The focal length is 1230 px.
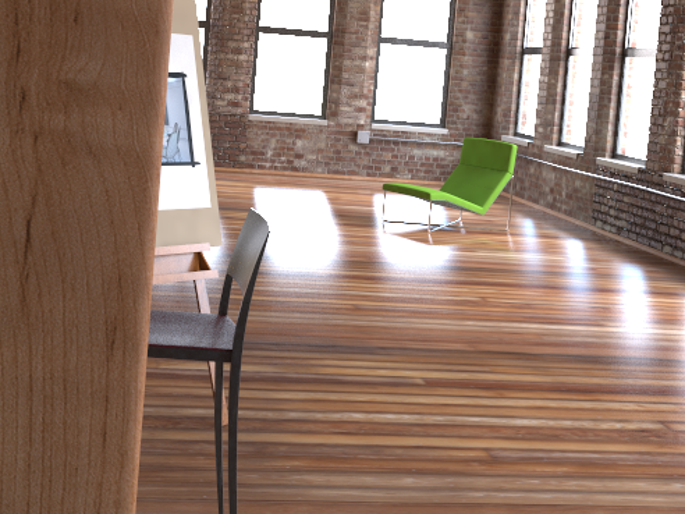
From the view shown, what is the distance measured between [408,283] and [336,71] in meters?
7.10

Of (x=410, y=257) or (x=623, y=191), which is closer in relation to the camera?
(x=410, y=257)

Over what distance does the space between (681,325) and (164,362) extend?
11.0 ft

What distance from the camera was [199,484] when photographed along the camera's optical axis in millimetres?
3998

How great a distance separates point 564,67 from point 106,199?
41.1 feet

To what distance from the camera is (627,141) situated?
37.5 feet

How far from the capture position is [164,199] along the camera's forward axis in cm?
446

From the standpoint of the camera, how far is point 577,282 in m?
8.59

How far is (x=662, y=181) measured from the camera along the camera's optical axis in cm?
1029

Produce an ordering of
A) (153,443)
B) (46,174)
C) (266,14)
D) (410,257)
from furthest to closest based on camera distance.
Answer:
(266,14), (410,257), (153,443), (46,174)

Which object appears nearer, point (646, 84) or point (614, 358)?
point (614, 358)

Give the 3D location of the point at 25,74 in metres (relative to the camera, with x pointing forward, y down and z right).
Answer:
(0.86, -0.13, -0.22)

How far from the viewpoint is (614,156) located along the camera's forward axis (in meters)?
11.7

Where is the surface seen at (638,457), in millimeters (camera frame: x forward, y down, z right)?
(4675, 738, 1098)

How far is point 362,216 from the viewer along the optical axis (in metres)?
11.3

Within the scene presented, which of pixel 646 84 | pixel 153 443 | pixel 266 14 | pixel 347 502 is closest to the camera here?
pixel 347 502

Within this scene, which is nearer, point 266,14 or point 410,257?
point 410,257

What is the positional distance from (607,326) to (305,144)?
8013 mm

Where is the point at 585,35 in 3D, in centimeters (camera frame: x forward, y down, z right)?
(1259, -228, 251)

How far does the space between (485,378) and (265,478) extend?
1816 mm

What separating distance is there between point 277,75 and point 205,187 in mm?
10199

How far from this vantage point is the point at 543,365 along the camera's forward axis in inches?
237

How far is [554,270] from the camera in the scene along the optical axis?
9002 millimetres
